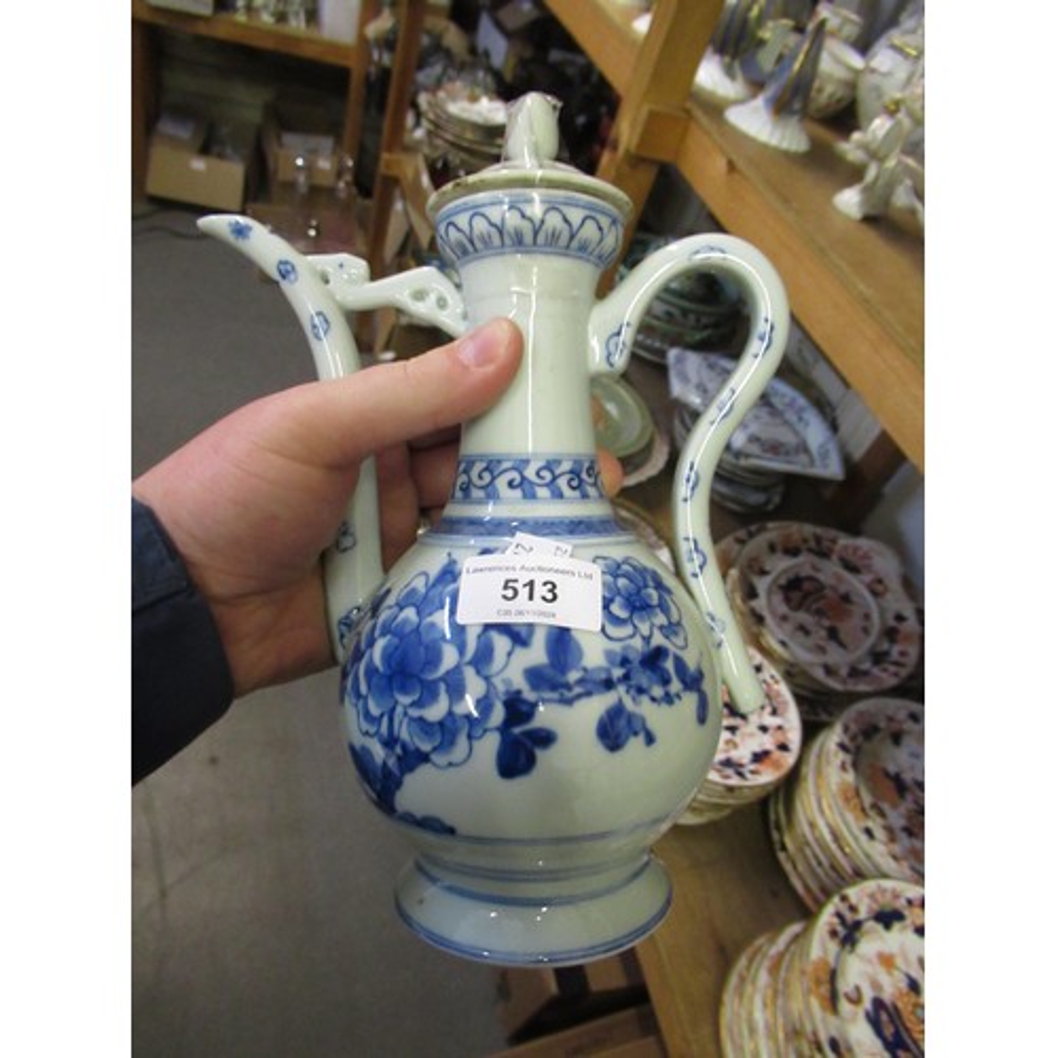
Please verify whether the lens is less than 200 cm from the decorative plate near (834, 614). Yes
Please verify whether the lens is less than 90 cm from pixel (521, 599). Yes
Please verify whether the lens is less than 40 cm from pixel (735, 733). No
Please verify whether the lens is less than 130 cm from pixel (466, 591). Yes
Please verify whether the lens is less than 300 cm from pixel (314, 737). Yes
Kindly provide the distance between the decorative plate near (834, 614) and pixel (466, 591). 63.1 cm or so.
